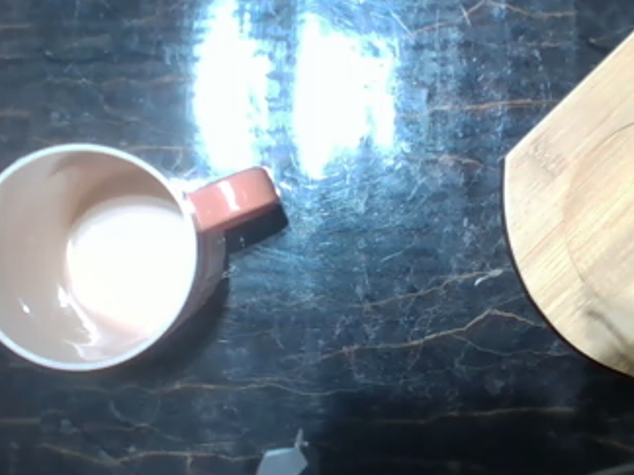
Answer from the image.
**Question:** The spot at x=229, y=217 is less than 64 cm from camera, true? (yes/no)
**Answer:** Yes

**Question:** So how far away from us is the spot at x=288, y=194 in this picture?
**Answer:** The depth is 42.3 cm.

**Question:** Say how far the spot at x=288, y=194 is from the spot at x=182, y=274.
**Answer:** Best guess: 6.3 cm.

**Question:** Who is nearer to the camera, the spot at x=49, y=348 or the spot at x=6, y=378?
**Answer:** Closer: the spot at x=49, y=348

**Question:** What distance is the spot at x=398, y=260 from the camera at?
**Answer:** 42.2 cm.

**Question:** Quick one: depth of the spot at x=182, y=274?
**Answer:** Close to 42.0 cm.

